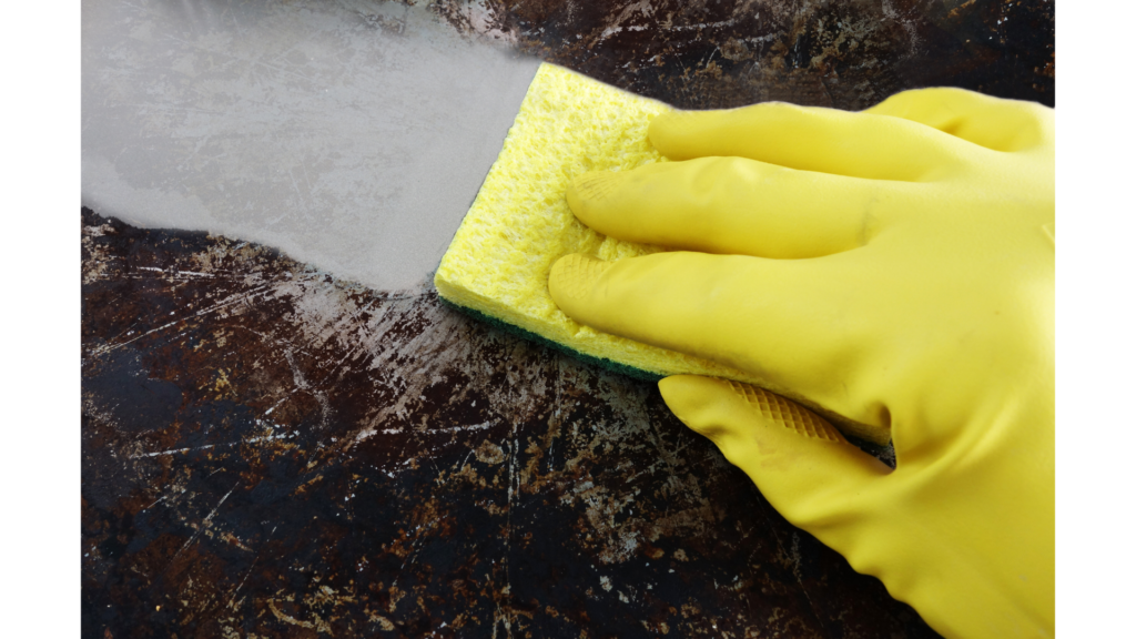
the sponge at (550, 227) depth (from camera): 19 cm
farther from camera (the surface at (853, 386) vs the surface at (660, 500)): the surface at (660, 500)
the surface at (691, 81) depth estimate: 22 cm
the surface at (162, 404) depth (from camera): 18 cm
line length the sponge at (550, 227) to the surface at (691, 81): 8 cm
